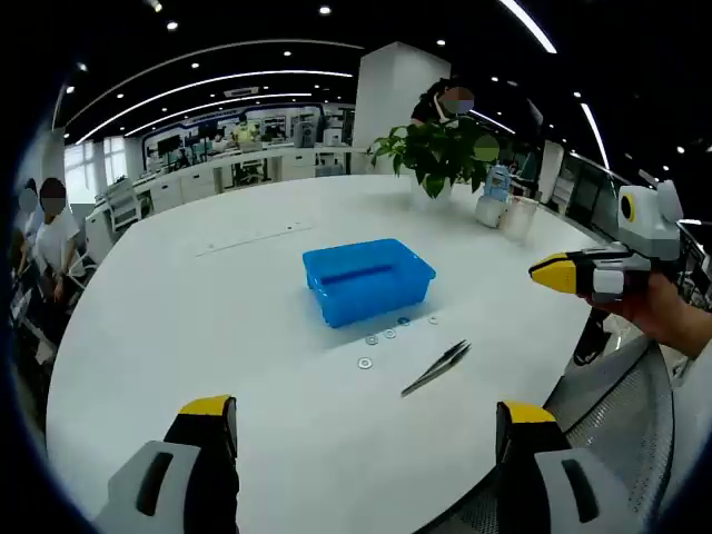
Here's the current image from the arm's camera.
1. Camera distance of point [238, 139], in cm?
347.8 centimetres
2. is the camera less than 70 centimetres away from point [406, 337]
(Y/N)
Y
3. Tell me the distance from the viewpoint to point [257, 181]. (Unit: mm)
3874 millimetres
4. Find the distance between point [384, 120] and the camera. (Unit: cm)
251.4 centimetres
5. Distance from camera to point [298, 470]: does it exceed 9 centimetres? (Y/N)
Y
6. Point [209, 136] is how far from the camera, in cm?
311.9 centimetres
